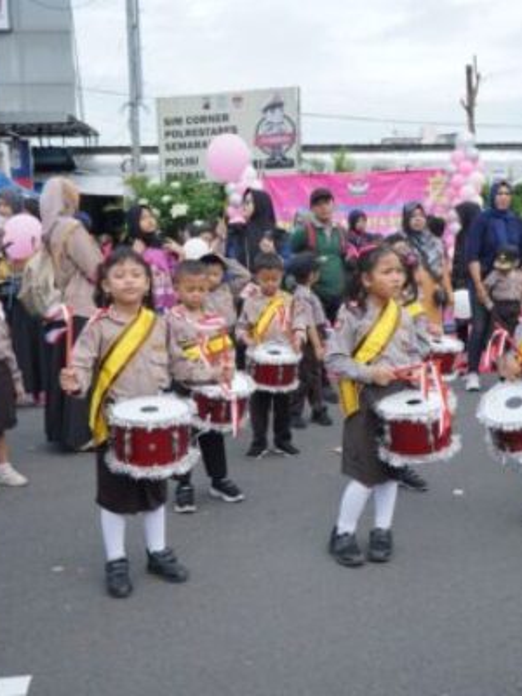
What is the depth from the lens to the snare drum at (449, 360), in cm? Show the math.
Opposite edges: (448, 334), (448, 380)
True size parallel to the image plane ≈ 36.0 cm
Size in pixels = 380 - 334 = 46 px
Focal length ≈ 900 px
Distance from the camera = focal length * true size / size in pixels = 900 * 36.0 / 46 = 704.3 cm
